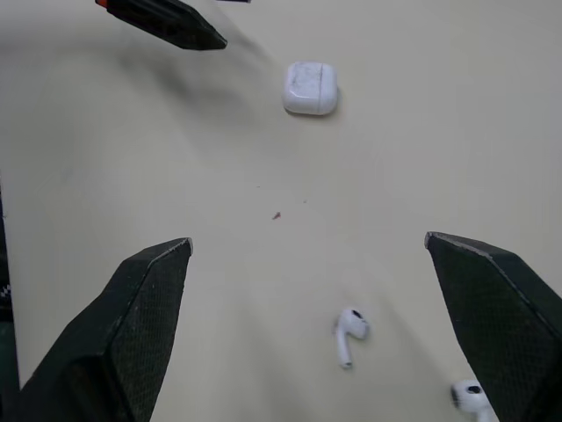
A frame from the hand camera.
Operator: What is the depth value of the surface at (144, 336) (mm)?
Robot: approx. 68 mm
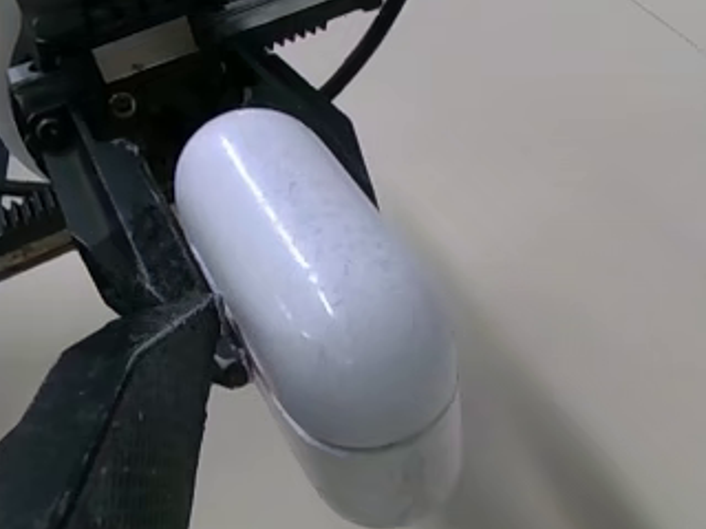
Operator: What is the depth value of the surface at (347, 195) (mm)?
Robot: approx. 110 mm
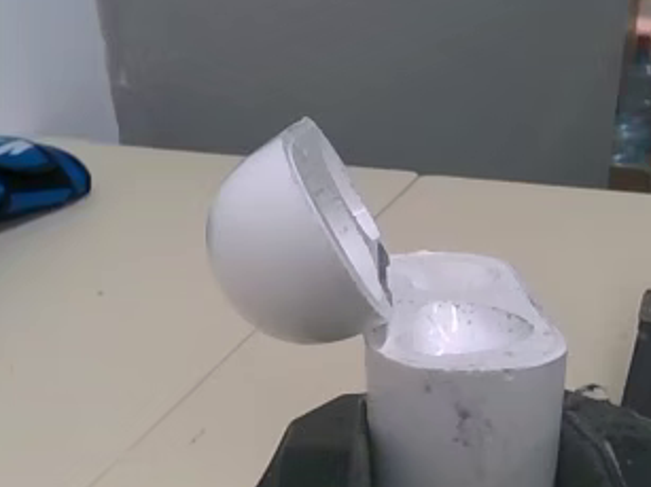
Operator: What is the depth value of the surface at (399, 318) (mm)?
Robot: approx. 84 mm
